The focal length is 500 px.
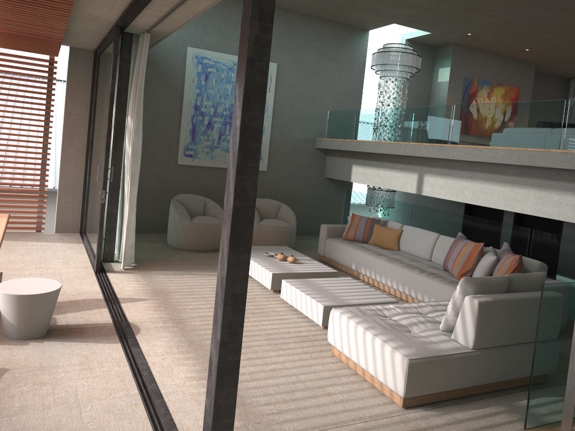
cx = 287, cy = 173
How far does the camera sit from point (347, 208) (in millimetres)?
10183

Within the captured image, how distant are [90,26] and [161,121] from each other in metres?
2.59

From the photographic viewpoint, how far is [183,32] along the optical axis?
28.1 feet

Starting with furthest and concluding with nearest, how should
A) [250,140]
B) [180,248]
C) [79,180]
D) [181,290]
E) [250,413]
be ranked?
[79,180]
[180,248]
[181,290]
[250,413]
[250,140]

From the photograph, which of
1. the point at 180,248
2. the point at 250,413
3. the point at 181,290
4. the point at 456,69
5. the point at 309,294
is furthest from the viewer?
the point at 456,69

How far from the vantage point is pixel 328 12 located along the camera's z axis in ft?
30.4

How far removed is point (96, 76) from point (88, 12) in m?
2.21

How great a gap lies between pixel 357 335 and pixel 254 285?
2406 mm

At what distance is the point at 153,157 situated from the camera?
8.54 metres

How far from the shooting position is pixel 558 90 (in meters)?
13.1

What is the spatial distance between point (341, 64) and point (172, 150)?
3.86 m

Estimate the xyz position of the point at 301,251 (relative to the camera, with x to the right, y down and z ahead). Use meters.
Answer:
(0.23, 1.31, 8.38)

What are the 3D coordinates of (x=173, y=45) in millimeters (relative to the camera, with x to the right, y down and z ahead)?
(-1962, -2201, 8520)

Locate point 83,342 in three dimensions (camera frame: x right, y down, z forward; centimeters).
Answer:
(-164, 135, 399)

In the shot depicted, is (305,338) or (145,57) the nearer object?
(305,338)

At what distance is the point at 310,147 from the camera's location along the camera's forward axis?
390 inches

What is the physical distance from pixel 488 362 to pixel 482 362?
0.07 metres

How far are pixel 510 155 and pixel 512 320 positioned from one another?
8.68 ft

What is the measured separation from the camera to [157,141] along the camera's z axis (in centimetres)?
855

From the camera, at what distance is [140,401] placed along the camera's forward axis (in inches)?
125

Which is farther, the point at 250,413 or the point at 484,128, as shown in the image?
the point at 484,128

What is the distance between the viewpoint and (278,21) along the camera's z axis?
9357mm
